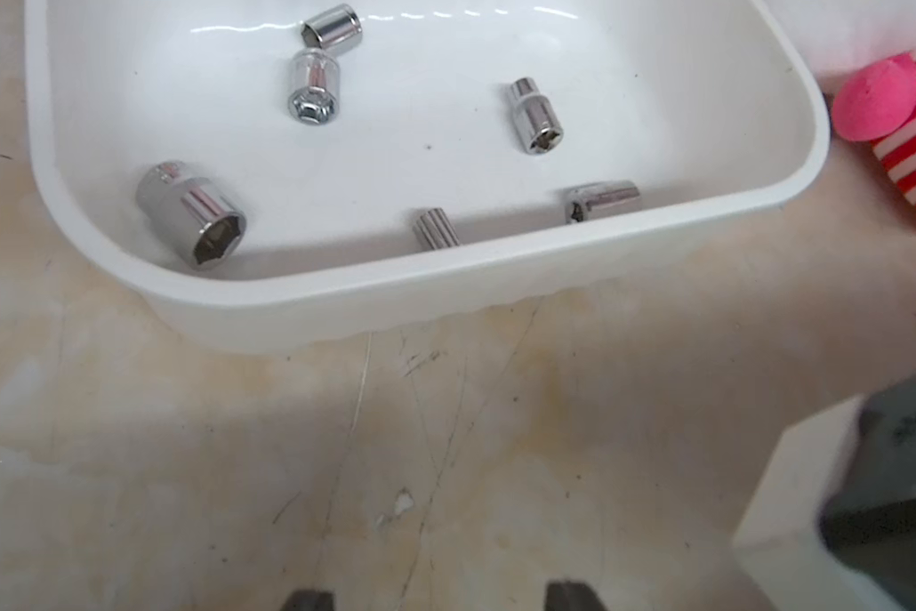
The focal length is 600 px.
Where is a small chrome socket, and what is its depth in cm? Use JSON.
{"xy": [188, 207], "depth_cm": 19.2}
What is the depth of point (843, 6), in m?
0.26
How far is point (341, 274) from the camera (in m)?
0.15
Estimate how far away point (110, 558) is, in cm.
16.7
